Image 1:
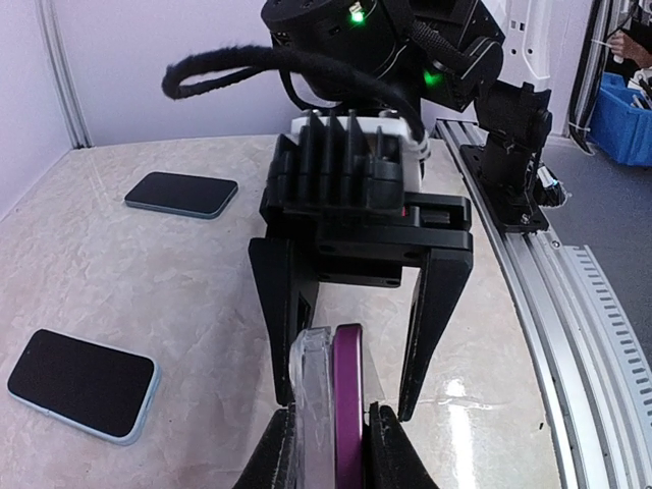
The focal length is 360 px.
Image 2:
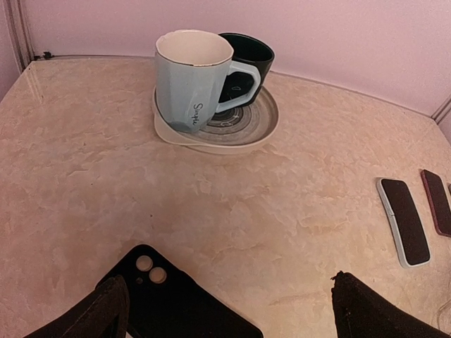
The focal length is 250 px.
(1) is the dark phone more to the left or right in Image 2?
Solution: Right
